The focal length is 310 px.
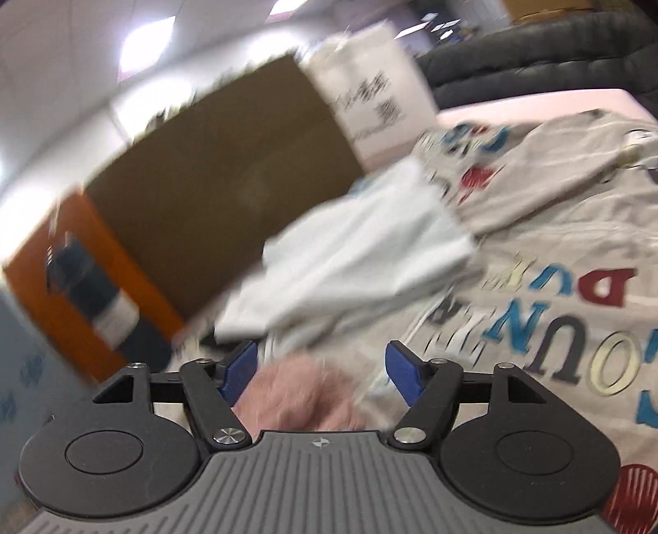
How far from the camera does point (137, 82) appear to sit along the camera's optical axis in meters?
2.902

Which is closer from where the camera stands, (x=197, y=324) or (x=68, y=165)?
(x=197, y=324)

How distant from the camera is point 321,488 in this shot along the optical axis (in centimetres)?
4.2

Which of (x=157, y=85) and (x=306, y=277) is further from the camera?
(x=157, y=85)

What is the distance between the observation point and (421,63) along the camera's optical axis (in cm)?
137.3

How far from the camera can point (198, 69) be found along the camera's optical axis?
3.308 metres

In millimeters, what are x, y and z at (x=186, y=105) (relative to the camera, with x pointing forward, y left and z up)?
(385, 206, 256)

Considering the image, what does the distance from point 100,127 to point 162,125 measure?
383.0 cm

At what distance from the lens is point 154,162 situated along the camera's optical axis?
0.383 metres

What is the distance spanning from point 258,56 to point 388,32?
4456 millimetres

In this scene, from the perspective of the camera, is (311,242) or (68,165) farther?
(68,165)

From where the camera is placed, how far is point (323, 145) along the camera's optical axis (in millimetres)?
495

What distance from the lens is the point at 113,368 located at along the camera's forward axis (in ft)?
1.255

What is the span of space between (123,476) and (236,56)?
4.929 meters

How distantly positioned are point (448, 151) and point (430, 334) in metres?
0.308

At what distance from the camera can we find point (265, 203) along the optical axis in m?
0.478

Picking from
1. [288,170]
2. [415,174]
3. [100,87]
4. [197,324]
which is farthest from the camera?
[100,87]

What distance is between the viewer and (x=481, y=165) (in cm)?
31.8

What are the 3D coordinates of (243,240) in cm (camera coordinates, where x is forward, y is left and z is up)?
(47.7, 12.3, 5.3)

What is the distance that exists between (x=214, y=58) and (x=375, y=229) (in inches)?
182.38

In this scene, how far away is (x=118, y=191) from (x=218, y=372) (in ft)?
1.329

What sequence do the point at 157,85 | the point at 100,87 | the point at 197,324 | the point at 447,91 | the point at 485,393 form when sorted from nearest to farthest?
the point at 485,393, the point at 197,324, the point at 447,91, the point at 100,87, the point at 157,85

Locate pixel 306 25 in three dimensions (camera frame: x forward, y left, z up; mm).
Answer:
(4005, 259, 4273)
